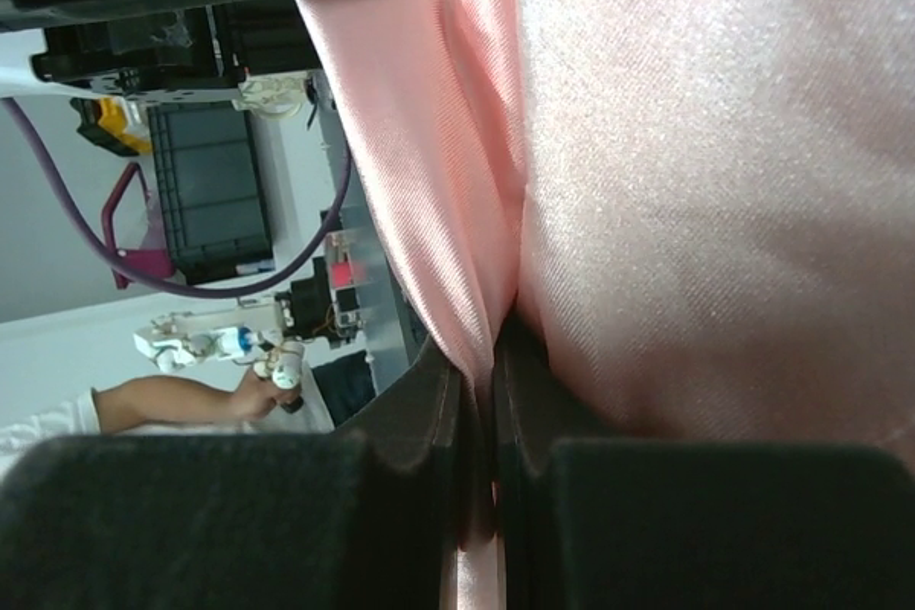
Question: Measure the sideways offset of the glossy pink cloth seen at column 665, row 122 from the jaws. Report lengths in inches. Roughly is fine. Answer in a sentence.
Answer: The arm's lateral step to align the jaws with the glossy pink cloth seen at column 665, row 122 is 1in to the right.

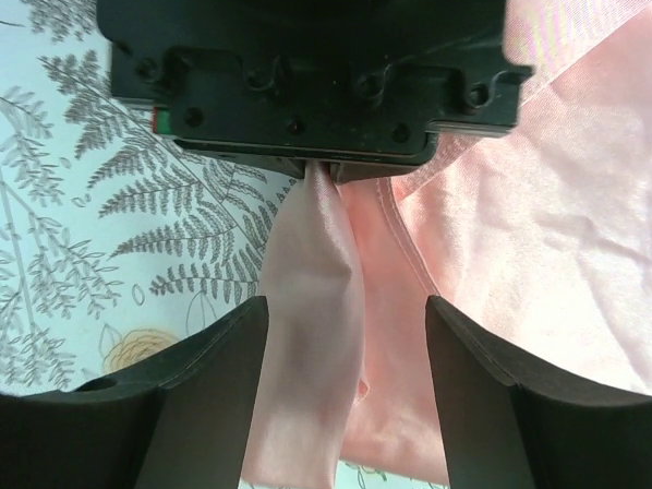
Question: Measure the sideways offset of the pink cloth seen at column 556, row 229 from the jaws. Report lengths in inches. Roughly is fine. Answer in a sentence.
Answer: The arm's lateral step to align the jaws with the pink cloth seen at column 556, row 229 is 4in to the right.

